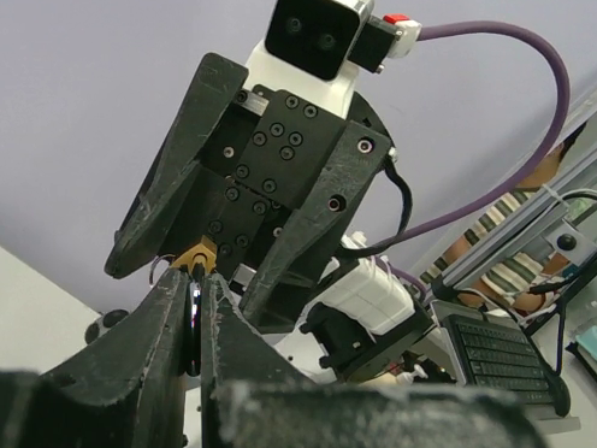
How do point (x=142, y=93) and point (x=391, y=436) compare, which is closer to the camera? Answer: Point (x=391, y=436).
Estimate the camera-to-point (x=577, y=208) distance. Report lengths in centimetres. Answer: Approximately 74.6cm.
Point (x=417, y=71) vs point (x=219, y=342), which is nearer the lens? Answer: Point (x=219, y=342).
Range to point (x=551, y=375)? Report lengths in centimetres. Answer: Approximately 96.0cm.
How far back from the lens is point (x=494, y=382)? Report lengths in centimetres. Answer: Approximately 75.7cm.
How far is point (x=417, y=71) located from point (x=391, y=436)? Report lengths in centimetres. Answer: Approximately 78.9cm.
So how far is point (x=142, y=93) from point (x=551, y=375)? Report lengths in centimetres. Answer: Approximately 82.2cm.
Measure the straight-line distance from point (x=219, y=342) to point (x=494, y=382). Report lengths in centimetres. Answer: Approximately 74.6cm.
